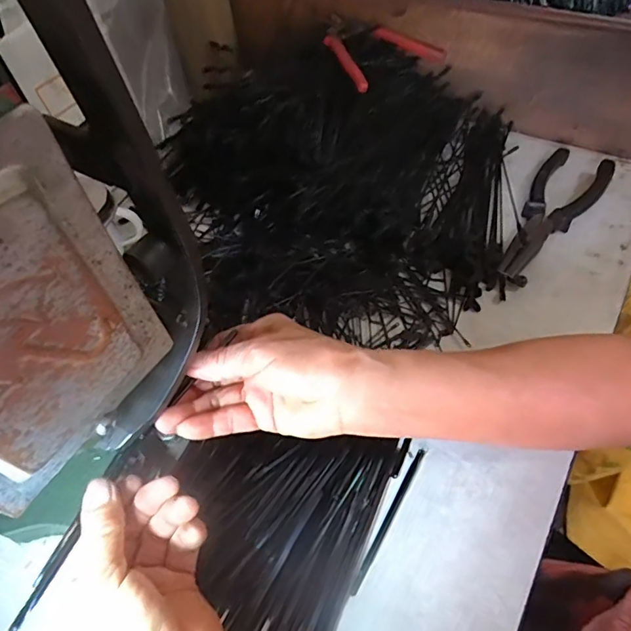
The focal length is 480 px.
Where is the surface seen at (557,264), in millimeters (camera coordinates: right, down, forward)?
(207, -44, 413)

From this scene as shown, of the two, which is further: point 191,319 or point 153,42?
point 153,42

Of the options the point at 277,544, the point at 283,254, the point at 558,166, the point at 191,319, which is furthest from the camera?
the point at 558,166

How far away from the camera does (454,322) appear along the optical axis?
0.39m

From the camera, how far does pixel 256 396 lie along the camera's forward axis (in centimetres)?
30.2

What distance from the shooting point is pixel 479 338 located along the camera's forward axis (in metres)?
0.39

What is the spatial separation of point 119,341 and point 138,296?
0.02 metres

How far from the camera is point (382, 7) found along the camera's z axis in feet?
1.65

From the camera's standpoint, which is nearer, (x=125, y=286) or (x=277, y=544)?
(x=125, y=286)

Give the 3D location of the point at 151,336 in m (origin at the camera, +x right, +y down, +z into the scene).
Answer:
(-0.071, 0.009, 0.207)

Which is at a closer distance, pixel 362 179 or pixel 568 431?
pixel 568 431

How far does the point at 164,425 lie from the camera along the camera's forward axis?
277mm

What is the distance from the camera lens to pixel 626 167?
479 millimetres

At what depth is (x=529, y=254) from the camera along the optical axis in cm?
41.5

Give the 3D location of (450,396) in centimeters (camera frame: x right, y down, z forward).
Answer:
(7.5, 4.5, 27.0)

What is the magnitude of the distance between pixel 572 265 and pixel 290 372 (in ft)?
0.94

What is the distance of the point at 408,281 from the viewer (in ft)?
1.36

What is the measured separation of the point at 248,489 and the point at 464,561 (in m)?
0.14

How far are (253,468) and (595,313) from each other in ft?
0.95

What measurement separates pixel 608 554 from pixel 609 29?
865mm

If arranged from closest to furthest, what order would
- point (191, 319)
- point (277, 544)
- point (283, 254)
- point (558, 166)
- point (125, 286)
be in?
point (125, 286)
point (191, 319)
point (277, 544)
point (283, 254)
point (558, 166)

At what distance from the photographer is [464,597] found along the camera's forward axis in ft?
0.92

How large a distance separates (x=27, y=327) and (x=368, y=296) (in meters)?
0.29
